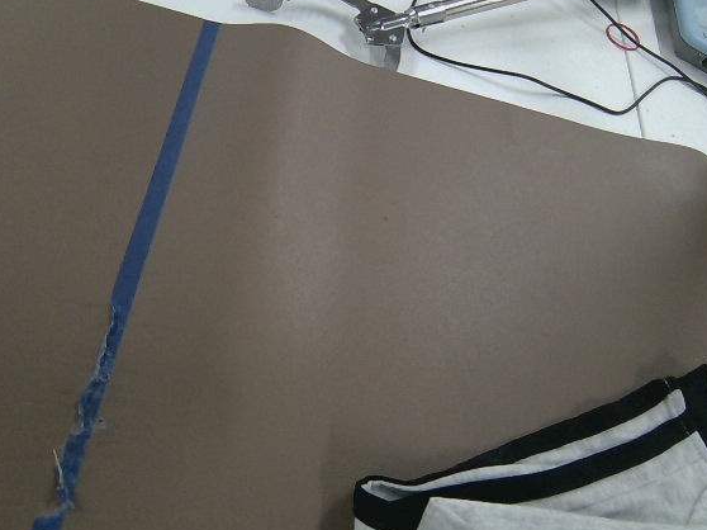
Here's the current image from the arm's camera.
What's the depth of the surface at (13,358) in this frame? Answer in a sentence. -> The surface at (13,358) sits 0.243 m from the camera.
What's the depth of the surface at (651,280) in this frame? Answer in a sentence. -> The surface at (651,280) sits 0.360 m from the camera.
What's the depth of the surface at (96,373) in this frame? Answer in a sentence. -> The surface at (96,373) sits 0.249 m from the camera.
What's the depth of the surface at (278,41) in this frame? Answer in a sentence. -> The surface at (278,41) sits 0.370 m from the camera.
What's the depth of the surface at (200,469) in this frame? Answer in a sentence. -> The surface at (200,469) sits 0.242 m from the camera.
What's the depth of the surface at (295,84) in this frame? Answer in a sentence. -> The surface at (295,84) sits 0.358 m from the camera.
